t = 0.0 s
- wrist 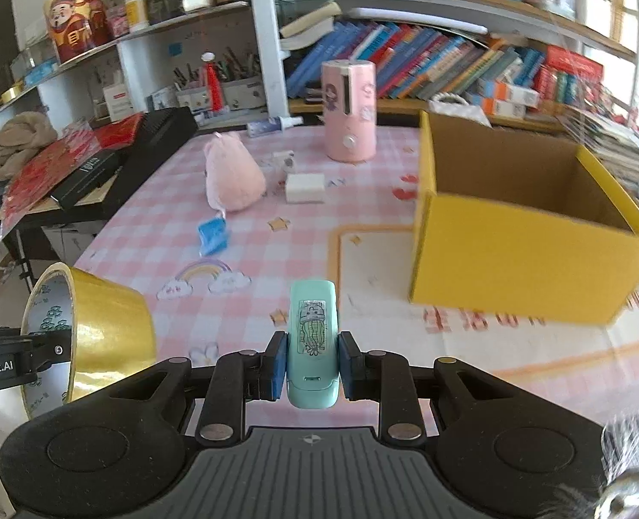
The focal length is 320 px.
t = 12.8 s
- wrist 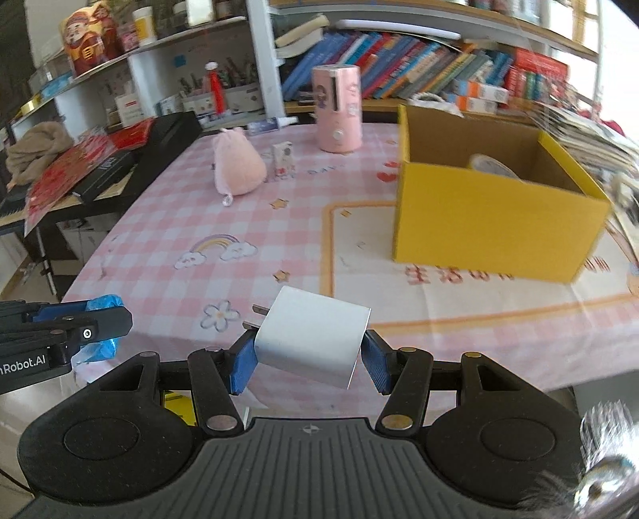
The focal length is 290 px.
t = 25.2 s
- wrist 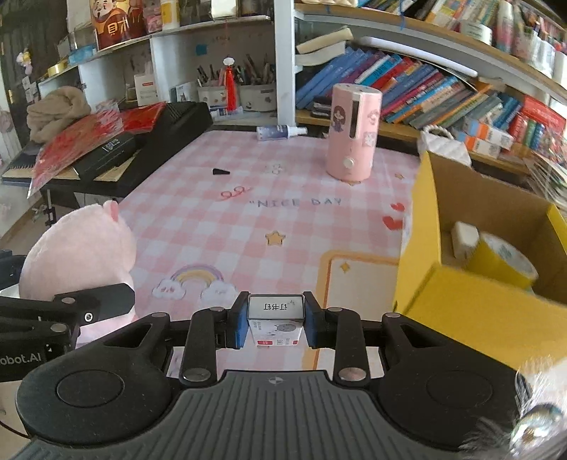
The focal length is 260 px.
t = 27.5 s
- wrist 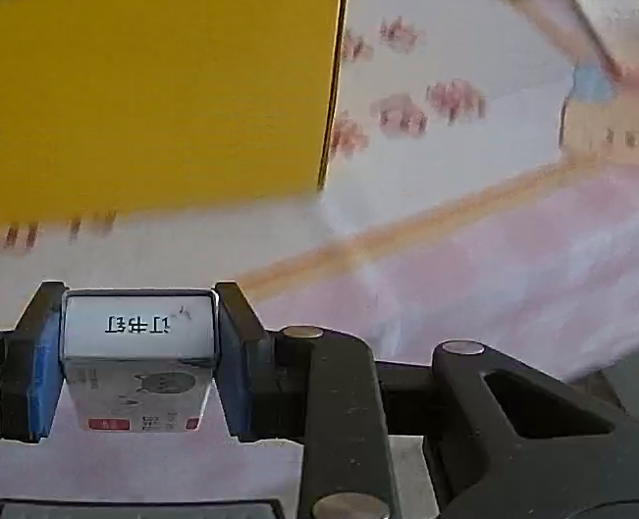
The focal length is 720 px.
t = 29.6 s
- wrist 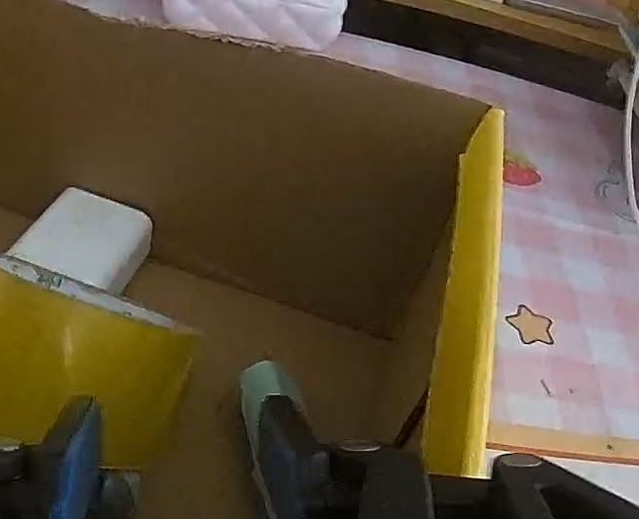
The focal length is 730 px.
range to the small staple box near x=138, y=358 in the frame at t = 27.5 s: 5.0 in
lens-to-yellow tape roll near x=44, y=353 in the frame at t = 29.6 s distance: 6.8 in
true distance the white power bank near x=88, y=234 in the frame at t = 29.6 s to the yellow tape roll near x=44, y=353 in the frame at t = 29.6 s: 4.7 in
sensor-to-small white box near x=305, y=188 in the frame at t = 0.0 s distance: 16.2 in
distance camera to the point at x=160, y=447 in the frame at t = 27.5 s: 11.1 in
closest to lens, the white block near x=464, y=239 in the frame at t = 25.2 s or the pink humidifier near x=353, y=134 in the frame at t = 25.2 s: the white block
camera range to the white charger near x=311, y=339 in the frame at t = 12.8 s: 5.0 in
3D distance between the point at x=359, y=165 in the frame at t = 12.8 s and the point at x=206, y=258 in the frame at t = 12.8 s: 11.8 in
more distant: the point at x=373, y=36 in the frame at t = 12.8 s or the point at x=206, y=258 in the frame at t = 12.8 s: the point at x=373, y=36 in the frame at t = 12.8 s
